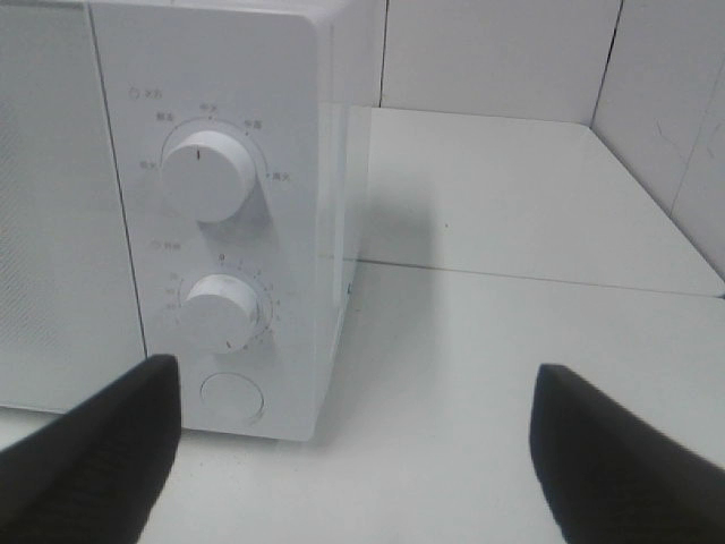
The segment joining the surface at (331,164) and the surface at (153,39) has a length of 9.5 cm.
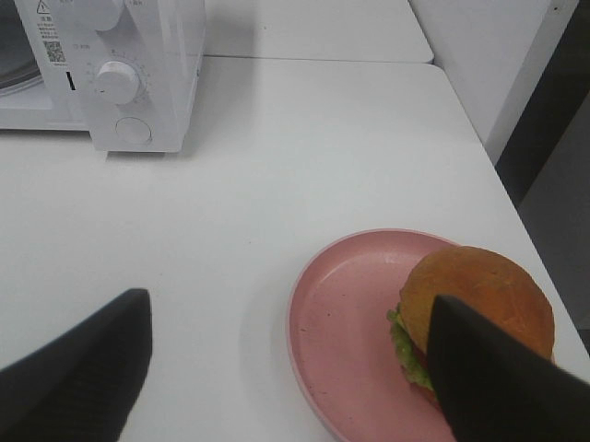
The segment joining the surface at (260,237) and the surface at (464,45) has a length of 41.4 cm.
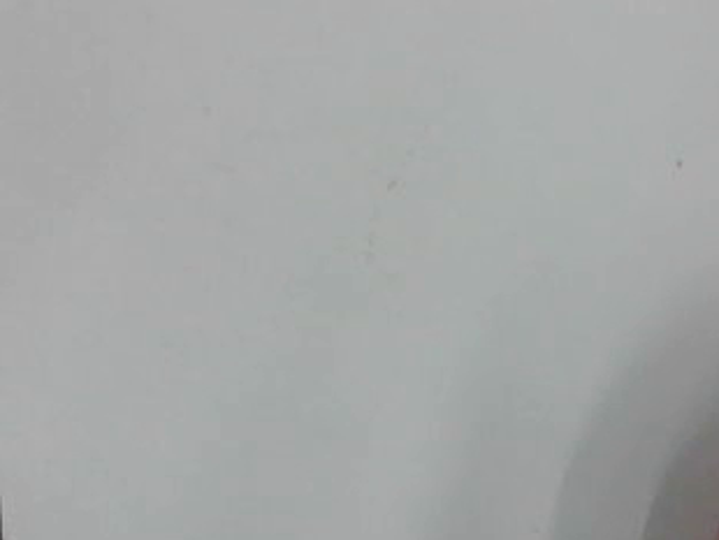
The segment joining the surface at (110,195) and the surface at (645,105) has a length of 15.5 cm.
